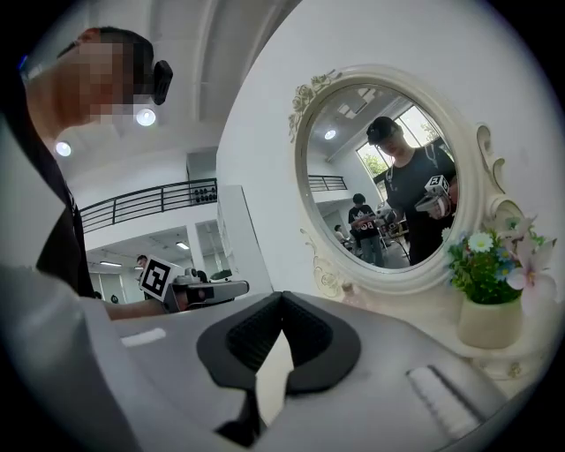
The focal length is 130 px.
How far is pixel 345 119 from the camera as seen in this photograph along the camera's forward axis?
327mm

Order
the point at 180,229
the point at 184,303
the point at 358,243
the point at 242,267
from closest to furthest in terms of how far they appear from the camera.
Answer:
1. the point at 184,303
2. the point at 358,243
3. the point at 242,267
4. the point at 180,229

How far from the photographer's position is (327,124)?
382mm

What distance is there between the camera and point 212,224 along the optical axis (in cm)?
340.3

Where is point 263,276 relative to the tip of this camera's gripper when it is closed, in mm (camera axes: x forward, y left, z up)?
(1075, 172, -422)

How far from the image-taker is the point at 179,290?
17.7 centimetres

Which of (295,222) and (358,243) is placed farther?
(295,222)

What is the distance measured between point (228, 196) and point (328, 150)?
1.120 metres

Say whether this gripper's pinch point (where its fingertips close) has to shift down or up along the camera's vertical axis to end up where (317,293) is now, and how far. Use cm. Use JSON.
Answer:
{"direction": "down", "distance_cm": 26.0}

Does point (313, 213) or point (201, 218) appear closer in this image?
point (313, 213)

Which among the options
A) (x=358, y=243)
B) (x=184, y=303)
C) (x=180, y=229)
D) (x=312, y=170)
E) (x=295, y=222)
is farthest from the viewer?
(x=180, y=229)

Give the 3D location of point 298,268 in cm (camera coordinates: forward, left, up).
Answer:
(66.8, -8.3, -22.4)

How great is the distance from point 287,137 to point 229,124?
1.442 meters

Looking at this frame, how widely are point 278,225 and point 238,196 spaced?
0.760 meters

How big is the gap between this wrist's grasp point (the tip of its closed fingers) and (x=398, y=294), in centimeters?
36.1

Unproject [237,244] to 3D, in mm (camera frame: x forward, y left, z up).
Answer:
(1169, 416, -177)

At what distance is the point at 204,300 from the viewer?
191 mm

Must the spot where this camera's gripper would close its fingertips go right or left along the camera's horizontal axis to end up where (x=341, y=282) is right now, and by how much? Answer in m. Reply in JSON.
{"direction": "right", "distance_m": 0.216}

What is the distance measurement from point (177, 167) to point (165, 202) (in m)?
1.473

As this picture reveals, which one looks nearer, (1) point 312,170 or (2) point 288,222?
(1) point 312,170

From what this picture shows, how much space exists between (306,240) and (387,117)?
0.498 meters

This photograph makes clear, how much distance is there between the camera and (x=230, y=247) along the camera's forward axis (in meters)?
1.168

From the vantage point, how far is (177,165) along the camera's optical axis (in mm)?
3471

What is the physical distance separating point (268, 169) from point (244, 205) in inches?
26.45

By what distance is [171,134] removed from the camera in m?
3.270

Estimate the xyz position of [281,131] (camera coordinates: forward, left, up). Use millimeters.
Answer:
(550, 8, 444)

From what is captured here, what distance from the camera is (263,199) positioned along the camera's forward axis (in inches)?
35.48
